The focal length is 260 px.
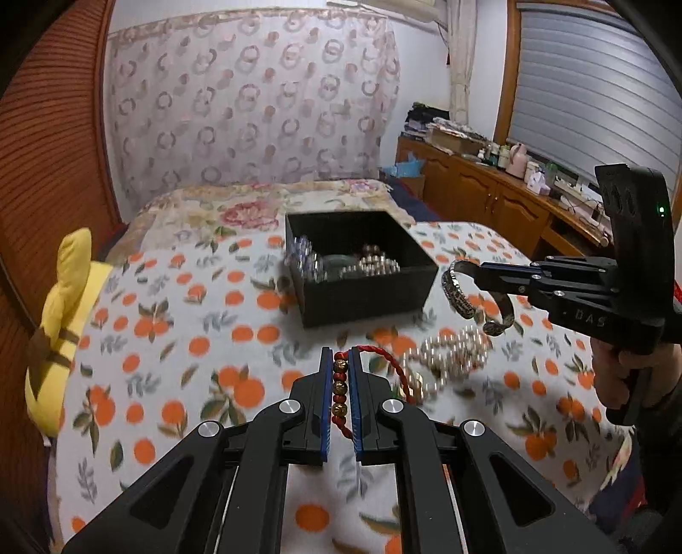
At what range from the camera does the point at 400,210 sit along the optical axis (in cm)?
118.9

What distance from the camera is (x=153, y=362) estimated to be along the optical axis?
0.184 meters

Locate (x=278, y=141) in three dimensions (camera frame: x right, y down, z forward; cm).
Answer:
(-48.8, -115.5, 176.8)

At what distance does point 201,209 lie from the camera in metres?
1.046

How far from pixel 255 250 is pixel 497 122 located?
2135 mm

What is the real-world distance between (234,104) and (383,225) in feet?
6.200

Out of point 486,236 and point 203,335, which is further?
point 486,236

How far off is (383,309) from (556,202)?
1577mm

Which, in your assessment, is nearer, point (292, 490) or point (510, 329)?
point (292, 490)

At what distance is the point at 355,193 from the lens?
1310mm

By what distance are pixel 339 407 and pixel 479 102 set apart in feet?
7.892

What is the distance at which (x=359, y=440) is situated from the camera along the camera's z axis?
0.069m

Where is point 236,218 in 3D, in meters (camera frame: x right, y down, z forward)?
(-0.441, -0.303, 1.019)

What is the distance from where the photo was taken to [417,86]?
68.13 inches

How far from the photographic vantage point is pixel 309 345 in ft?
0.736

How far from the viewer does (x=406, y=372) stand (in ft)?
0.684

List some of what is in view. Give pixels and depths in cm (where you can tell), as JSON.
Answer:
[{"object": "yellow plush toy", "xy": [64, 323]}, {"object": "pearl necklace", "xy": [448, 354]}, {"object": "wooden sideboard", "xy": [489, 191], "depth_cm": 134.2}, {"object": "black open box", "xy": [362, 272]}, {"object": "red cord bracelet", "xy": [340, 398]}, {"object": "orange-print blanket", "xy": [178, 341], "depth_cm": 20.7}]

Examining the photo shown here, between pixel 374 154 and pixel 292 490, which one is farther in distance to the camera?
pixel 374 154
